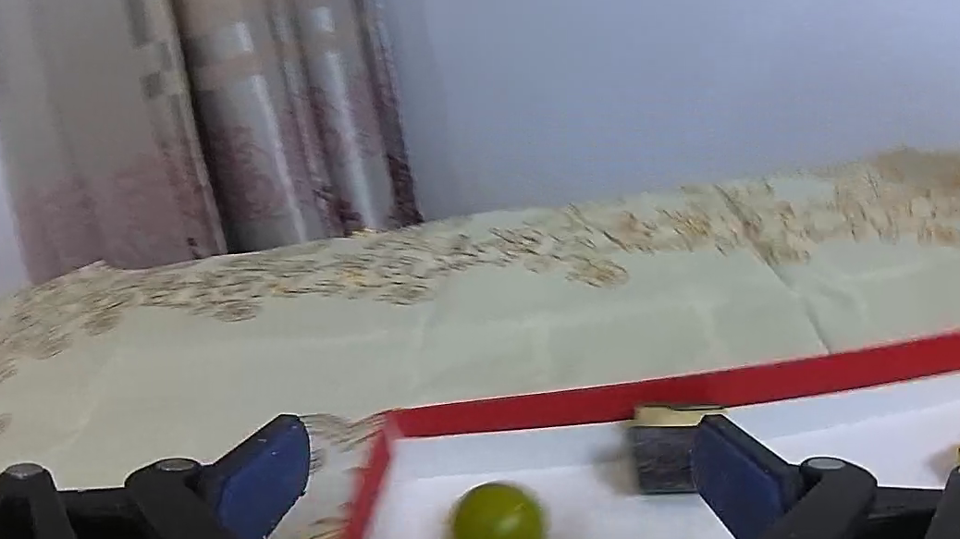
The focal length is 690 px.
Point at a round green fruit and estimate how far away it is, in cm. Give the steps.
Location: (495, 522)
Edge pixels: (451, 532), (545, 532)
Span in the image = 545 − 451 = 94 px
Actual span ≈ 3.1 cm
Depth = focal length × actual span ÷ span in the image = 690 × 3.1 ÷ 94 = 22.8 cm
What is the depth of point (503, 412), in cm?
27.3
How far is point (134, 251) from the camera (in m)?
0.71
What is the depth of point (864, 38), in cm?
87.2
